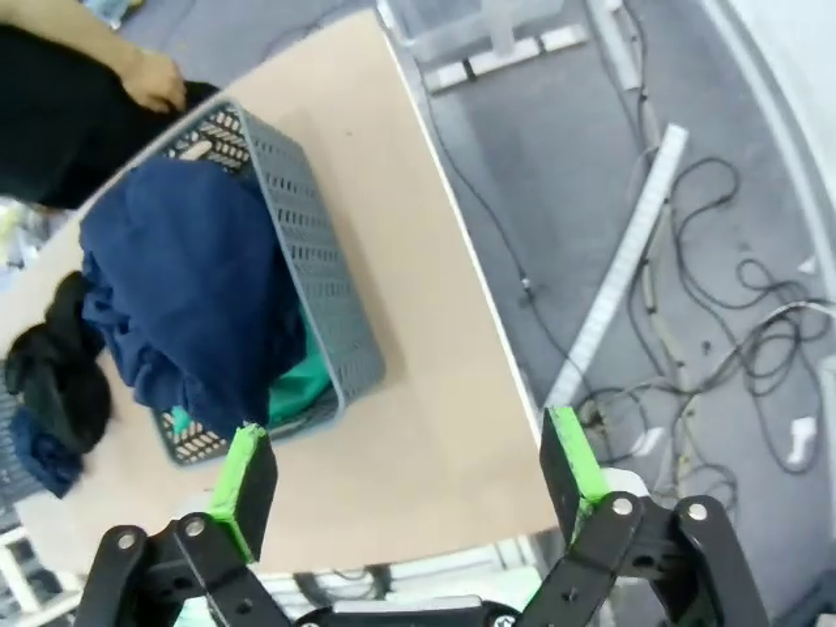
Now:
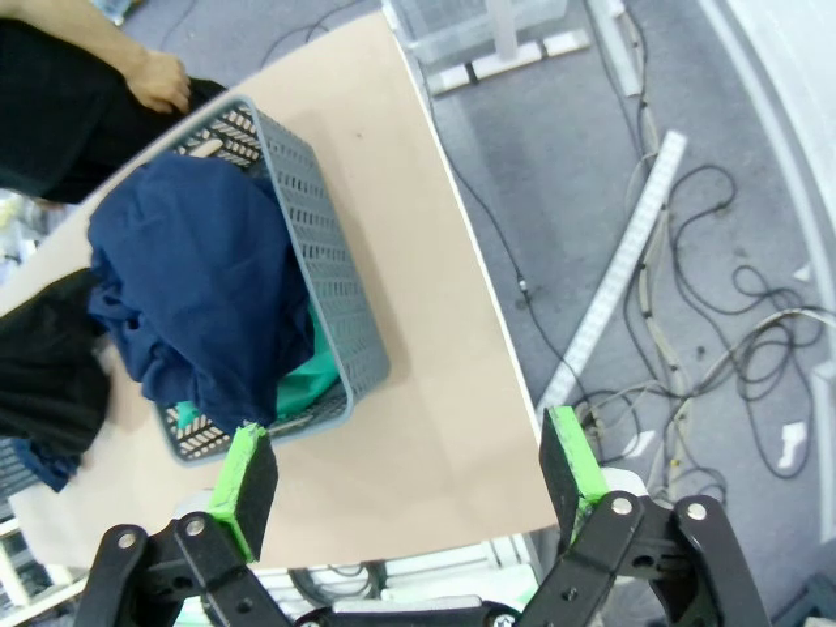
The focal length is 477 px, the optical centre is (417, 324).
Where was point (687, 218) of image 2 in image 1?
[690, 213]
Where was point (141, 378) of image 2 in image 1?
[133, 383]
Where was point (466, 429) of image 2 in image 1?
[464, 430]
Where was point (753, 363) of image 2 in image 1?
[759, 358]
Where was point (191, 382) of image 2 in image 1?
[180, 386]
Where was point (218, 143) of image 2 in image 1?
[208, 144]
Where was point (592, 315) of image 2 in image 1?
[596, 312]
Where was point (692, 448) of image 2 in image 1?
[701, 445]
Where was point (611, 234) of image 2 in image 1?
[614, 230]
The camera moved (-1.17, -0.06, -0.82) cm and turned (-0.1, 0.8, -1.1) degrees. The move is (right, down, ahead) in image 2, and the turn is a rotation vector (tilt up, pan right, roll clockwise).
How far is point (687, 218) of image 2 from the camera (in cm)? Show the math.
Match in image 1: (690, 213)
Lens distortion: too large to triangulate
Depth by eye ≈ 117.8 cm
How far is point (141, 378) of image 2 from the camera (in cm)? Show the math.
Match in image 1: (133, 383)
Lens distortion: too large to triangulate
Depth by eye ≈ 33.9 cm
